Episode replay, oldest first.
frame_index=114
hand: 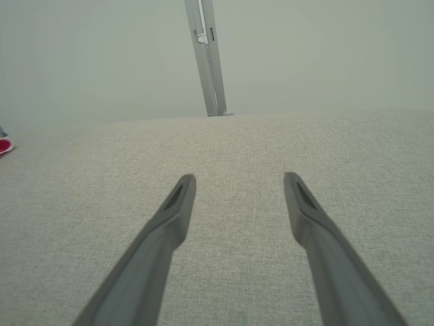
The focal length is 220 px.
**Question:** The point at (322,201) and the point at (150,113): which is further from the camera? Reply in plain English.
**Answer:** My answer is the point at (150,113).

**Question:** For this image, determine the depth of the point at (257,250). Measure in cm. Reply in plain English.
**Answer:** That's 19.7 cm.

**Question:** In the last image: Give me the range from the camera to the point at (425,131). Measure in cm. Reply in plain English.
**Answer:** Around 31.1 cm.

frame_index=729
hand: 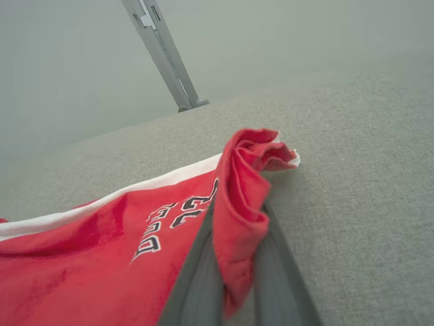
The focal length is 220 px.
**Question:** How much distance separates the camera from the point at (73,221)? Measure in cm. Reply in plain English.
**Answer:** Approximately 19.4 cm.

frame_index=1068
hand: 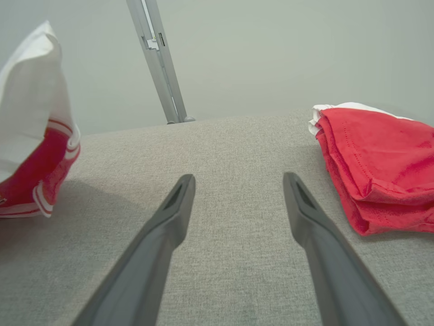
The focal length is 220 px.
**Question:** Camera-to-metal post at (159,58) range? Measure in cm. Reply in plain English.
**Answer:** Roughly 68.9 cm from the viewpoint.

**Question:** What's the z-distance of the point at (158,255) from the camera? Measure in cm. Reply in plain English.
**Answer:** The camera is 7.1 cm from the point at (158,255).

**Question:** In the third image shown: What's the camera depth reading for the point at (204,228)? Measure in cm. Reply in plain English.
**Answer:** It's about 22.0 cm away.

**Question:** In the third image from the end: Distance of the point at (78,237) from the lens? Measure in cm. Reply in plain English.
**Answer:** About 24.1 cm.

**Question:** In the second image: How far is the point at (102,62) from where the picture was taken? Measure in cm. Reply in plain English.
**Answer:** The point at (102,62) sits about 64.8 cm away.

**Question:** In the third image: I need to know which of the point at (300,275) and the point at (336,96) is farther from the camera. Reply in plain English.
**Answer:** The point at (336,96) is the farther one.

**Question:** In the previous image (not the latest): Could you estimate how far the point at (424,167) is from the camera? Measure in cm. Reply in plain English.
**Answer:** About 15.6 cm.

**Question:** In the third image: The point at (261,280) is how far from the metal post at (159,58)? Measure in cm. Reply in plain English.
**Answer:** About 69.2 cm, straight-line.

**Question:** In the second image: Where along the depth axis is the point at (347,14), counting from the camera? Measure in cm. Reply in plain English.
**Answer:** That's 52.2 cm.

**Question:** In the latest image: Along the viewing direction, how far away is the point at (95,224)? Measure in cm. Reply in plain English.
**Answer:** Estimated at 24.6 cm.

